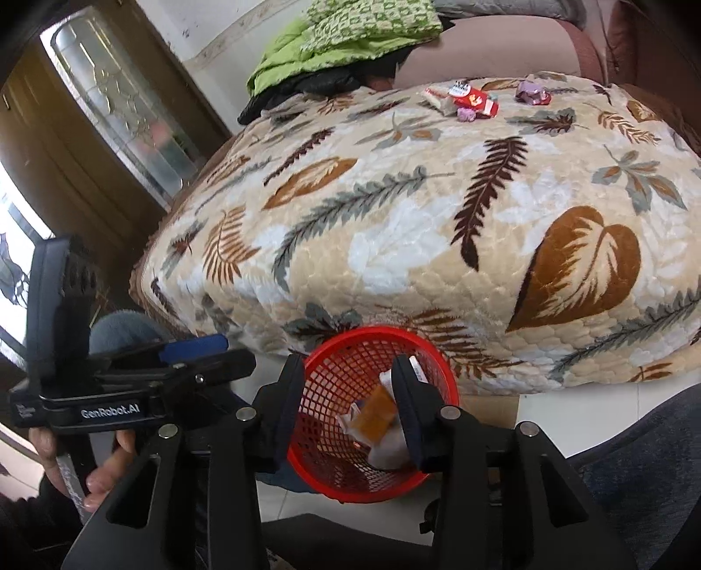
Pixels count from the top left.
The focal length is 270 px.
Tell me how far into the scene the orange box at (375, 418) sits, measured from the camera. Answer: 35.5 centimeters
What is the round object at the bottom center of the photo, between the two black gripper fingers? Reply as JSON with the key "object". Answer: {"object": "red plastic basket"}
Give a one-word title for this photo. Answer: Tidying
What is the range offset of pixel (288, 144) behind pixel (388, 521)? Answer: 14.9 centimeters
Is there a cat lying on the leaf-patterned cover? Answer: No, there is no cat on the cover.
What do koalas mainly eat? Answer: Eucalyptus leaves
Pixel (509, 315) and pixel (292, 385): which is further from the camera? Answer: pixel (509, 315)
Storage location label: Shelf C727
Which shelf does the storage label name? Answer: The label names shelf C727.
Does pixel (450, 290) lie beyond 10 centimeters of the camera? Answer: yes
